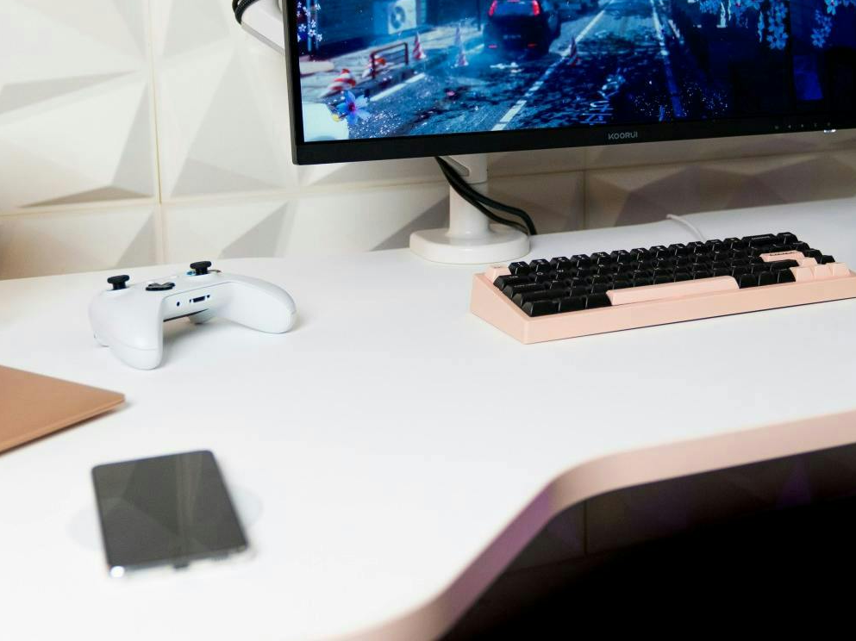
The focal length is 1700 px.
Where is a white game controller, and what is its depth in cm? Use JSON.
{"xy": [188, 301], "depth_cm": 128.3}
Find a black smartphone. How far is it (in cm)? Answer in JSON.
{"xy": [165, 513], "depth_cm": 98.8}
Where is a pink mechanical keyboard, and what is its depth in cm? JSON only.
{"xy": [654, 287], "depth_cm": 133.4}
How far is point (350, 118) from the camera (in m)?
1.43
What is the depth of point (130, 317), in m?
1.23
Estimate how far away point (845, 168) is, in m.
1.97
